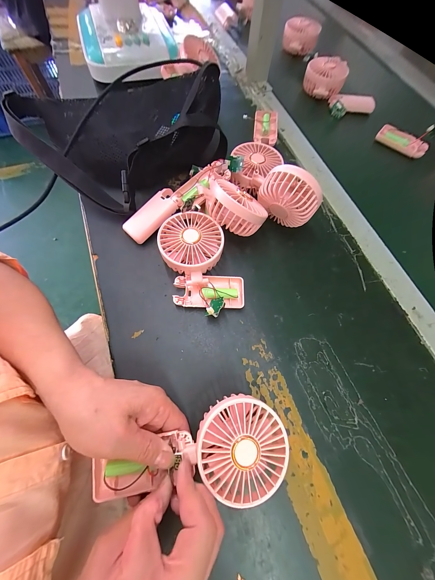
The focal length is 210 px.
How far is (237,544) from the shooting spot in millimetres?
207

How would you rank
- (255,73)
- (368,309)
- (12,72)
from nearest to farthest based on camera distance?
(368,309)
(255,73)
(12,72)

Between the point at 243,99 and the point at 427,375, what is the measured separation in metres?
0.578

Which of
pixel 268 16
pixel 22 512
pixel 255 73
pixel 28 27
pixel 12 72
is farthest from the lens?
pixel 12 72

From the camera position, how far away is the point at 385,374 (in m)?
0.272

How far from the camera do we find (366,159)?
430mm

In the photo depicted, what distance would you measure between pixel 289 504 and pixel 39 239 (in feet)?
4.710

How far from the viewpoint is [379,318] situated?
294 millimetres

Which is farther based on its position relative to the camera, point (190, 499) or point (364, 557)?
point (364, 557)

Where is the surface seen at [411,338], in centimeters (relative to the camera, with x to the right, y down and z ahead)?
(26.3, 6.6, 28.7)

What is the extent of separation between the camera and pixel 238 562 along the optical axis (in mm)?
203

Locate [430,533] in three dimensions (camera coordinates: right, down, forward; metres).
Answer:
(0.217, 0.248, 0.215)

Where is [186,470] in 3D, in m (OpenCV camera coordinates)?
(-0.027, 0.159, 0.186)

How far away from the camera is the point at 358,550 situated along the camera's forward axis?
0.209 meters

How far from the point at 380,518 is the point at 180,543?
0.215 m

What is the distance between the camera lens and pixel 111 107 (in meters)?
0.318

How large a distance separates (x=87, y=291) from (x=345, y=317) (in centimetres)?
131.2

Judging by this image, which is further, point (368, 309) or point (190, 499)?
point (368, 309)

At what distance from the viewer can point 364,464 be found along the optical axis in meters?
0.235

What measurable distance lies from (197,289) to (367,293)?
9.73 inches

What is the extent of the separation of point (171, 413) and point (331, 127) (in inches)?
22.64

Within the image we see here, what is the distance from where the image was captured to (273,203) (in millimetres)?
297
